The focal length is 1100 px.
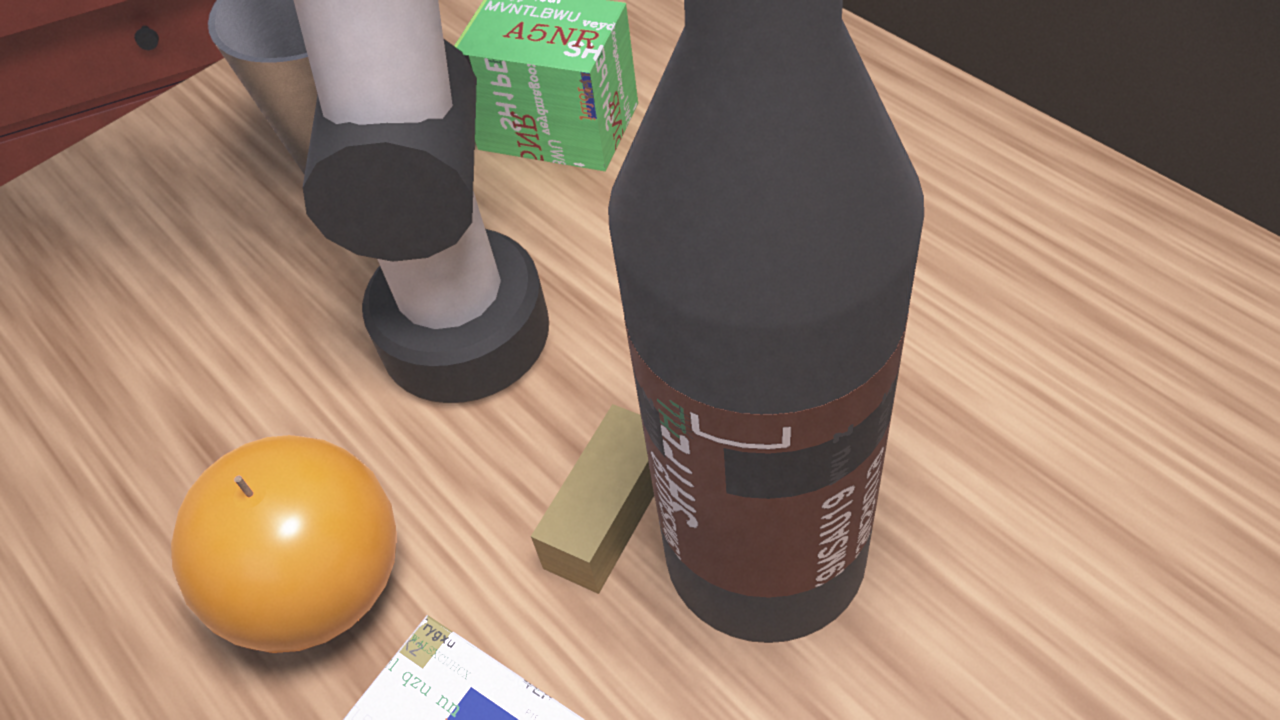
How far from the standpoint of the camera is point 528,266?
0.464m

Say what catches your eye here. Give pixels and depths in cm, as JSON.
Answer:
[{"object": "box", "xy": [552, 79], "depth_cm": 50.2}]

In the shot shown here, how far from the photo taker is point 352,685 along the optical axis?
398 mm

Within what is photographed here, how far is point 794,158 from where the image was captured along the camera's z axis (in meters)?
0.224

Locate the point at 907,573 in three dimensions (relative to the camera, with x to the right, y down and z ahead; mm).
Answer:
(98, 79, 404)

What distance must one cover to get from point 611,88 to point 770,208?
1.027 ft

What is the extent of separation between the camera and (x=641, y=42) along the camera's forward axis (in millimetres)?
598

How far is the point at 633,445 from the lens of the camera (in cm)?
41.5

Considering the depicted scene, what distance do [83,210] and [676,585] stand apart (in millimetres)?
374

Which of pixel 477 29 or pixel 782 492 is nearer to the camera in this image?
pixel 782 492

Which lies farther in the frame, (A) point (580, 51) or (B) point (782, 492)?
(A) point (580, 51)

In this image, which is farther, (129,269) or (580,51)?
(129,269)

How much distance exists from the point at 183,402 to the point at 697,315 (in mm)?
319

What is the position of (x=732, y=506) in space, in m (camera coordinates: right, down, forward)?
(0.027, 0.042, 0.314)

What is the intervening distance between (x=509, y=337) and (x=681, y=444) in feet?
0.533

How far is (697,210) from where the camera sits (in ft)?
0.769

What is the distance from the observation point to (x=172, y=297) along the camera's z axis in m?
0.520

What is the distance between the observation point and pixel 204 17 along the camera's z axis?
1.371 m
